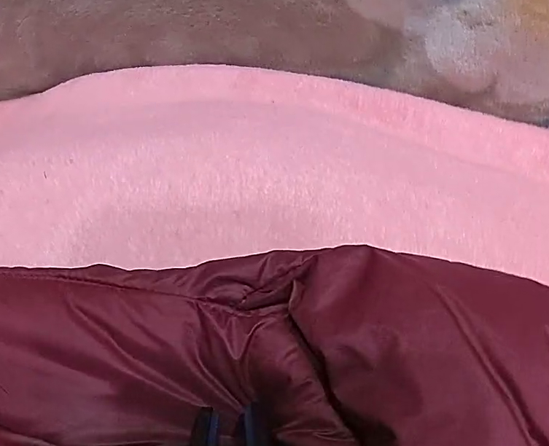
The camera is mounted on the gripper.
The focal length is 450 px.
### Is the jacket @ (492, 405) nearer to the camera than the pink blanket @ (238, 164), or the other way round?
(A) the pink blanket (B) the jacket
B

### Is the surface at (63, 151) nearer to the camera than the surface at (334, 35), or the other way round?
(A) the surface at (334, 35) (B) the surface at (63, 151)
B

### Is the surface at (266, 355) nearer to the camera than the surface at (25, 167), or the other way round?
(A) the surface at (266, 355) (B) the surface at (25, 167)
A

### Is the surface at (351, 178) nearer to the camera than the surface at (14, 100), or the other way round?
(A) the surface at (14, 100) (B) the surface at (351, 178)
B

